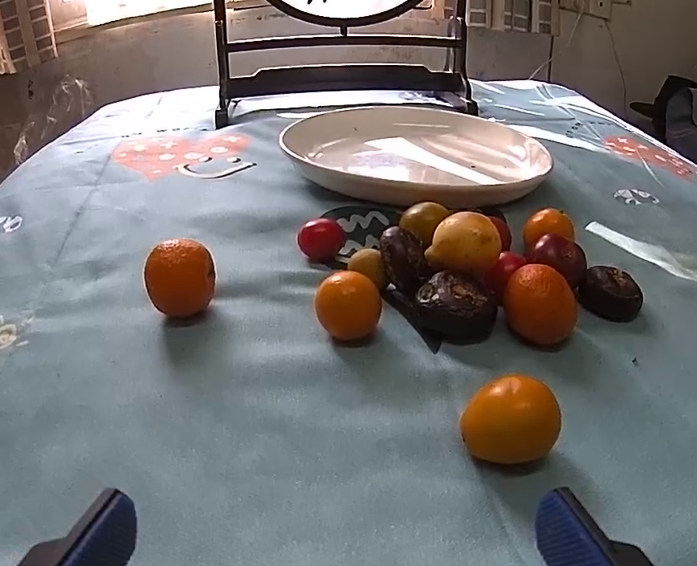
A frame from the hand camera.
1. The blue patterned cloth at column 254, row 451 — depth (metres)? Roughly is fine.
Depth: 0.20 m.
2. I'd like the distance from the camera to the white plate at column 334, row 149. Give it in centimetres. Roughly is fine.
I'd estimate 50 cm.
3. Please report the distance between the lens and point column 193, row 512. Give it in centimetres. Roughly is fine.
17 cm from the camera.
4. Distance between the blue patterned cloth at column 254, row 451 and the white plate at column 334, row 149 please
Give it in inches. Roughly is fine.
About 14 in apart.
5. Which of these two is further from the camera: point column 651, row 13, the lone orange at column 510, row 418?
Point column 651, row 13 is the farther one.
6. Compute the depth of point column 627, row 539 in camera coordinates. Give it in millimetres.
Looks like 150 mm.
